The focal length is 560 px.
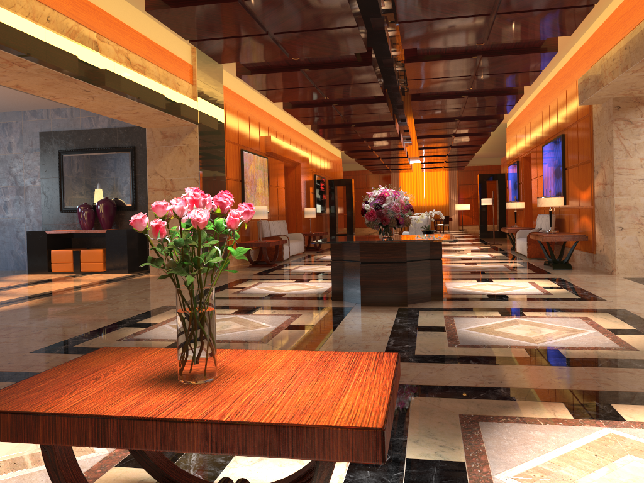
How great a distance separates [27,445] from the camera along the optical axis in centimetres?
258

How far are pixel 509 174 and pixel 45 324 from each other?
16176 mm

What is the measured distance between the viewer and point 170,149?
33.7 ft

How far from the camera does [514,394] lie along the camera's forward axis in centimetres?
313

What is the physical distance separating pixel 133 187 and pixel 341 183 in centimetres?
1200

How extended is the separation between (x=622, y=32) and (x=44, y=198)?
11.2 m

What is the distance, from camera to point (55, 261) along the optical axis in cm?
1104

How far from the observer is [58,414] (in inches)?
57.0

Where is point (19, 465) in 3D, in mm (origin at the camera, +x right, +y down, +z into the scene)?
(-1285, 1048, 2370)

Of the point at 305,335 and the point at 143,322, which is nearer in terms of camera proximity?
the point at 305,335

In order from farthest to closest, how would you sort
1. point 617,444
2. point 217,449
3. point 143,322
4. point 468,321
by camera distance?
point 143,322 → point 468,321 → point 617,444 → point 217,449

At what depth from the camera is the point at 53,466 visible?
1618 mm

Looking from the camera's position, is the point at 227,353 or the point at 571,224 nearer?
the point at 227,353

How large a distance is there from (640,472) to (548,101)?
12051mm

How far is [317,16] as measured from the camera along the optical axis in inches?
248

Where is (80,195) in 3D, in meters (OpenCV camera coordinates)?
(-5.11, -0.49, 11.77)

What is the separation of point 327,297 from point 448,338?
266 centimetres

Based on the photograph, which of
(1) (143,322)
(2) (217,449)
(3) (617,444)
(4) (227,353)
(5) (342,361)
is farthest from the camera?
(1) (143,322)

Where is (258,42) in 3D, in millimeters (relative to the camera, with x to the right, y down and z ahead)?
(-813, -2273, 7166)

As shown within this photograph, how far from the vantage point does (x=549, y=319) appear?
5.28 meters

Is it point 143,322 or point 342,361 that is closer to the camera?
point 342,361

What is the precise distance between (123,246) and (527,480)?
9800 mm

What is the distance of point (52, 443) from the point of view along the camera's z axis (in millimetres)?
1451
